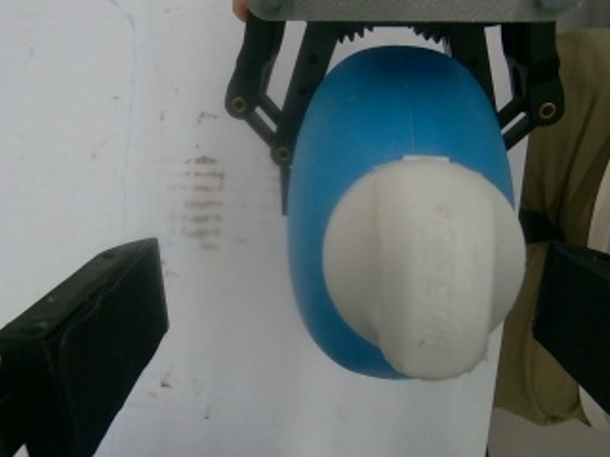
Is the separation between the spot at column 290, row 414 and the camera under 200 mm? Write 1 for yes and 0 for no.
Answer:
0
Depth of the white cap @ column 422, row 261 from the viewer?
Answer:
48 mm
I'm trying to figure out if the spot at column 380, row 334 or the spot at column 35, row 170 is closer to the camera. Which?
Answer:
the spot at column 380, row 334
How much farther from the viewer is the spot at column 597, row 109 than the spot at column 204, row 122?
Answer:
53 mm
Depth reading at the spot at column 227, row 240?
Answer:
318 mm
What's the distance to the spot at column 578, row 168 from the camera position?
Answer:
380 mm
